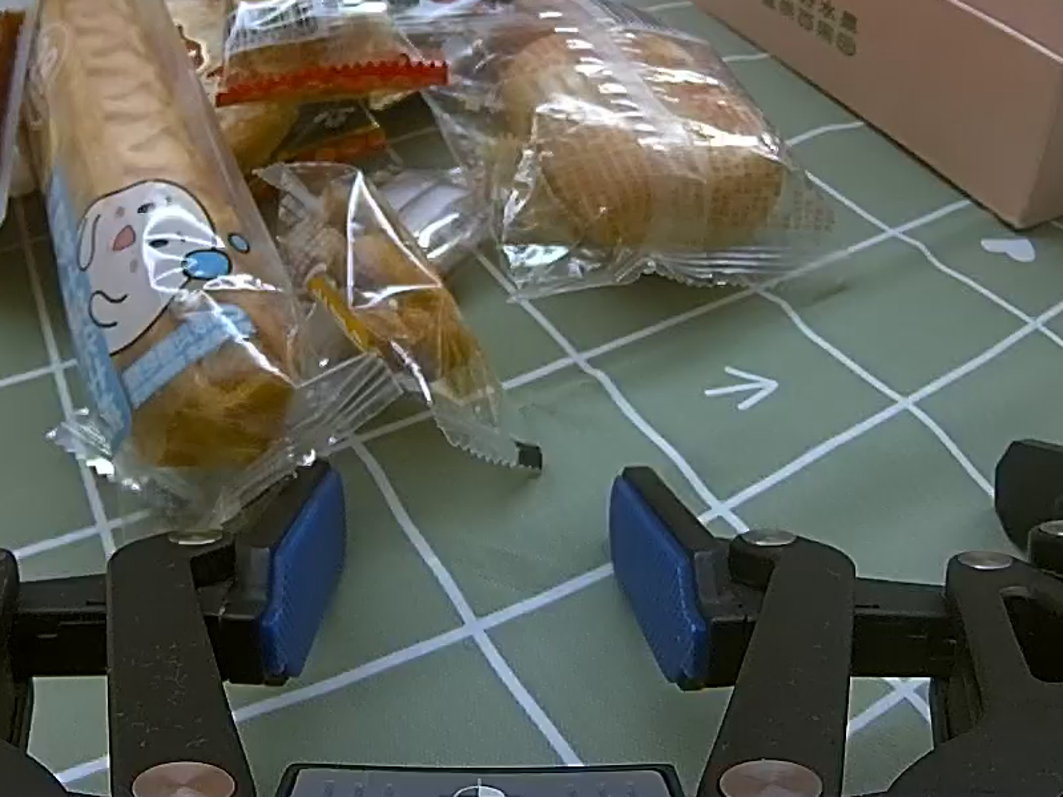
If the panda packet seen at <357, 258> were picked up and set down at the bread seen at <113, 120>, it would have traveled across the image to the left.
For the bread versus the panda packet in the camera frame, the vertical direction is up.
Relative to the panda packet, the pink box seen at <1045, 29> is on the right in the image.
the on-screen vertical direction for getting the pink box seen at <1045, 29> to the panda packet is down
